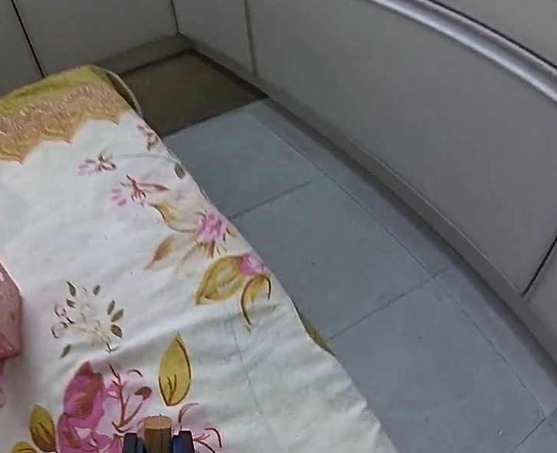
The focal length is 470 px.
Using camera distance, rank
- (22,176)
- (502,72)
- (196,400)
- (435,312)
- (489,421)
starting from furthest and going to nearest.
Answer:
(435,312) > (489,421) > (502,72) > (22,176) > (196,400)

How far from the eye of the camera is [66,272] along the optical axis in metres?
0.375

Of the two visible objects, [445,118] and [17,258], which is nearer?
[17,258]

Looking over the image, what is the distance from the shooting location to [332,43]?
30.66 inches

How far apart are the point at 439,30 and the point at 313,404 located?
1.690ft

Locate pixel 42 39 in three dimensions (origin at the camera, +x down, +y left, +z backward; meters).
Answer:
(-0.520, 0.565, -1.051)

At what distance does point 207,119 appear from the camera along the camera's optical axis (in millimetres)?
1090

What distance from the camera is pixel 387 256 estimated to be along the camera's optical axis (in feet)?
2.609

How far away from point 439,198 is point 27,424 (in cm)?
65.8

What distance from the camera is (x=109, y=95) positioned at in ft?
1.880

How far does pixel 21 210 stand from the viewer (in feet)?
1.419

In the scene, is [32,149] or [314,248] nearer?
[32,149]

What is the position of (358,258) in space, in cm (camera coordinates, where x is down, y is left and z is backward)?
(5.0, -13.7, -79.1)

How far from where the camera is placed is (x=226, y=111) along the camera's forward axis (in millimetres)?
1113

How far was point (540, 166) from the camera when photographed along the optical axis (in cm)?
52.6

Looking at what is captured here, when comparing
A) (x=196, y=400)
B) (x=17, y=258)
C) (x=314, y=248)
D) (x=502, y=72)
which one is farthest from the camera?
(x=314, y=248)

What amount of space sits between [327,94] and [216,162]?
275 millimetres

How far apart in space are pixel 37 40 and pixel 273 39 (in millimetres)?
609

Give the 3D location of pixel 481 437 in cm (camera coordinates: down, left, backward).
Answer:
(26.9, -30.3, -57.6)

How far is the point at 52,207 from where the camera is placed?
433 mm

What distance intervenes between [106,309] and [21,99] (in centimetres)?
41.5

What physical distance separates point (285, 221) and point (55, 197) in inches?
18.57

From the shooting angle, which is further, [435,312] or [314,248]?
[314,248]
